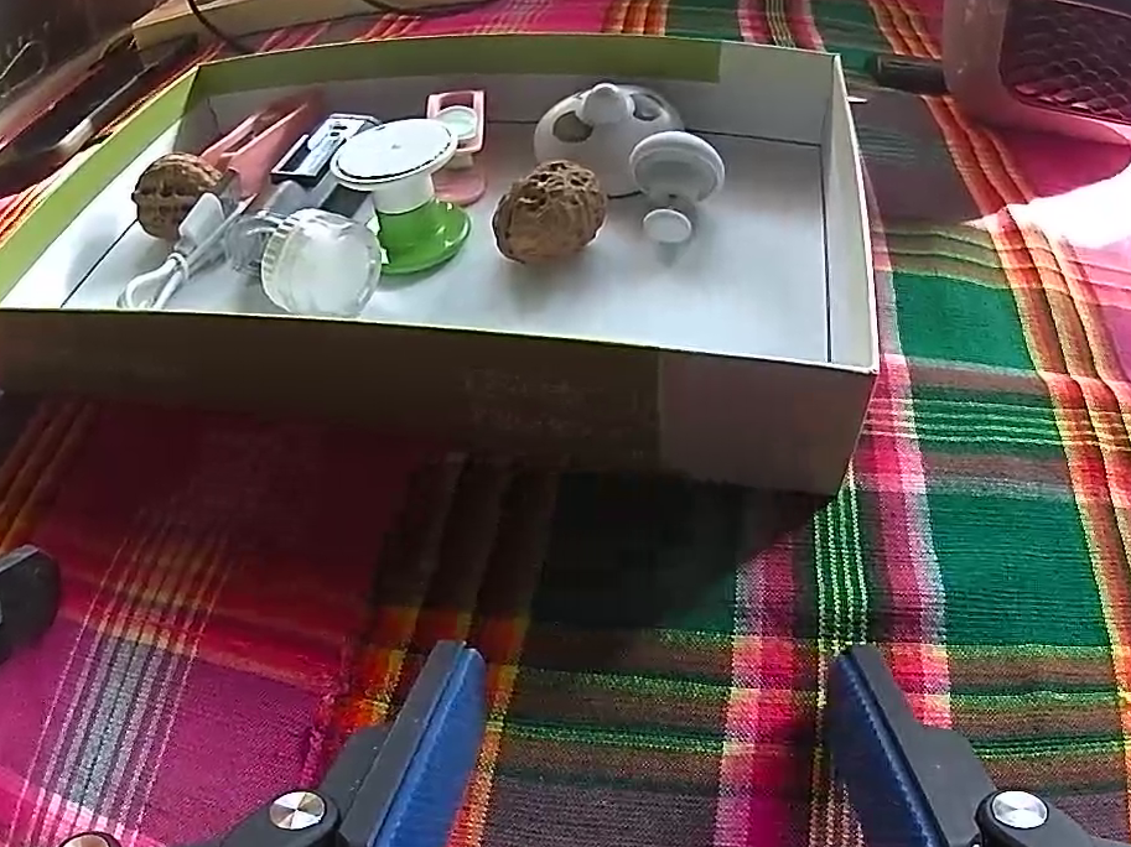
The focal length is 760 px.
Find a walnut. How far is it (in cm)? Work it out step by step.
Position in the image: (548, 218)
Endpoints: (500, 250), (598, 180)
Apparent span = √((598 − 500)² + (250 − 180)²) = 120 px
True span ≈ 3.0 cm
Distance from the camera = focal length × true span ÷ apparent span = 760 × 3.0 ÷ 120 = 19.0 cm
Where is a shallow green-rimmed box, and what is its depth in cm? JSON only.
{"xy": [720, 358], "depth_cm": 12.6}
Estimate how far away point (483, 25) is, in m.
0.328
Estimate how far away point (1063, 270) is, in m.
0.202
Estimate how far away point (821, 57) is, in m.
0.210
